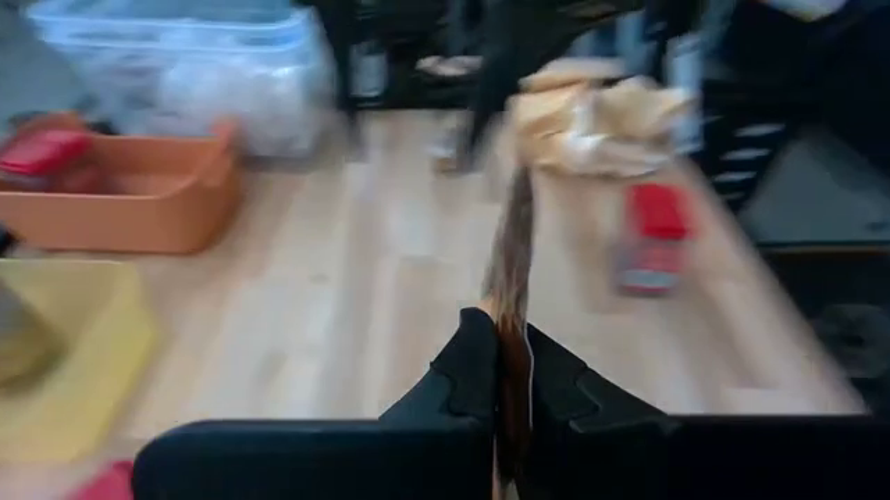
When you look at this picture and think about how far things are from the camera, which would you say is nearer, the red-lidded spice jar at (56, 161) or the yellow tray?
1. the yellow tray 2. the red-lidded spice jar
1
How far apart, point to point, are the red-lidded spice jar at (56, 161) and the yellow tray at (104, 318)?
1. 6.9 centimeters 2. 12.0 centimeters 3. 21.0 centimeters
3
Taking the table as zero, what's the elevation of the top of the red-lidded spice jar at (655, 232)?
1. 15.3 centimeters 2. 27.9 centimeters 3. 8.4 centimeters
3
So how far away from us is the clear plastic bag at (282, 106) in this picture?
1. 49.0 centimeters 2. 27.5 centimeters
1
